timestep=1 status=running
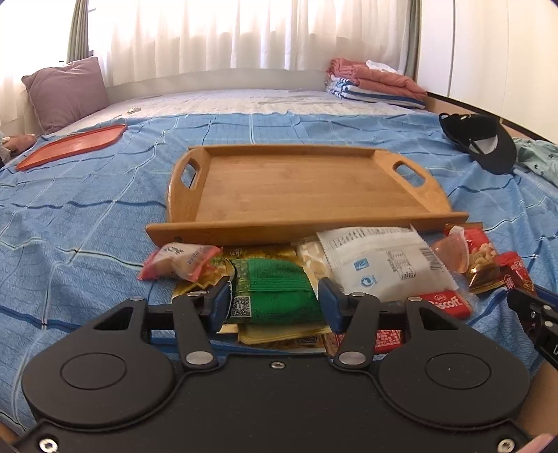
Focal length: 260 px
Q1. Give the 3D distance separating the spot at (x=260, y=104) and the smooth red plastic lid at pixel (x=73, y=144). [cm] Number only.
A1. 74.2

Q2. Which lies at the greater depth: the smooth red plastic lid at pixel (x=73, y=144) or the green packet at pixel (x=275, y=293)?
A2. smooth red plastic lid

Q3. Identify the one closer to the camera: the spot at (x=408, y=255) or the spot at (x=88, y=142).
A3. spot at (x=408, y=255)

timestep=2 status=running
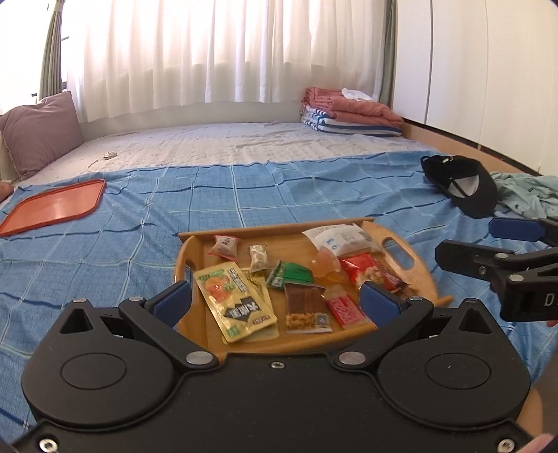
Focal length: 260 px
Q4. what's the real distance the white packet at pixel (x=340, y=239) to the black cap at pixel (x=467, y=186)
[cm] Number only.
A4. 60.9

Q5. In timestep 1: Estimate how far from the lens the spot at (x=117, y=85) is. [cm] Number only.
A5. 133.5

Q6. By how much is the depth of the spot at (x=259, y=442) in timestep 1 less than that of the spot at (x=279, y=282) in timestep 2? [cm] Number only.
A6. 30.9

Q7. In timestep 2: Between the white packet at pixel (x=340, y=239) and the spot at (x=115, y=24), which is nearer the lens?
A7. white packet at pixel (x=340, y=239)

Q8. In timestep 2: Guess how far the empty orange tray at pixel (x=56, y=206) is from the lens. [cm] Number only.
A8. 52.9

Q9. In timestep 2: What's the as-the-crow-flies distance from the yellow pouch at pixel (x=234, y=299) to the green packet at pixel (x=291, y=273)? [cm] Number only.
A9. 8.6

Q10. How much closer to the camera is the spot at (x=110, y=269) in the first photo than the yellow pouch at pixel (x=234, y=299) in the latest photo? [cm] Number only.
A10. 11.0

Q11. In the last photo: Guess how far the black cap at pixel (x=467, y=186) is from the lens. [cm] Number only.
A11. 68.6

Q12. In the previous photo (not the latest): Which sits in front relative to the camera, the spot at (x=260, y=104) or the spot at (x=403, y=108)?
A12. spot at (x=260, y=104)

